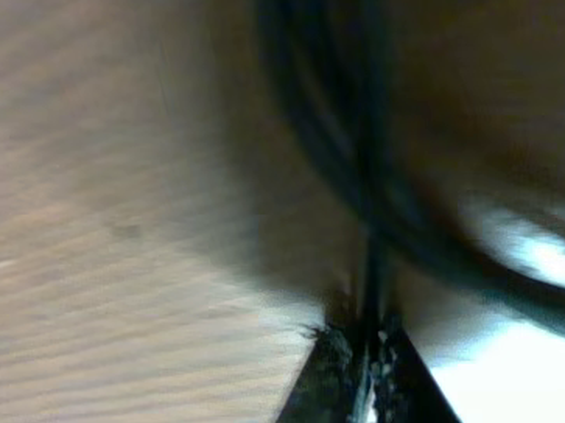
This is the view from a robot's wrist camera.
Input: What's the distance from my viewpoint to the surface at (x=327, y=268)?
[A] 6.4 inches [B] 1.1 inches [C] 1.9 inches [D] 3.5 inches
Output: [D] 3.5 inches
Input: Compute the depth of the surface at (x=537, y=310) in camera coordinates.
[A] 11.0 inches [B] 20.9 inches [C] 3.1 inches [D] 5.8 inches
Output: [C] 3.1 inches
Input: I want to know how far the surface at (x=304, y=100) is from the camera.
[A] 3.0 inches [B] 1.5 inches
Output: [A] 3.0 inches
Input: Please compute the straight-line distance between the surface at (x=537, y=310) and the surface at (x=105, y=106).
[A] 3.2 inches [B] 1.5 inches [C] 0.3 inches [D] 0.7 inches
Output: [A] 3.2 inches
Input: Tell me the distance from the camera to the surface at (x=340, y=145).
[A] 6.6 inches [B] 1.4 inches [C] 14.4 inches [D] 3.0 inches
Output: [D] 3.0 inches
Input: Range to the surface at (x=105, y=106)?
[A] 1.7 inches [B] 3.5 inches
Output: [B] 3.5 inches
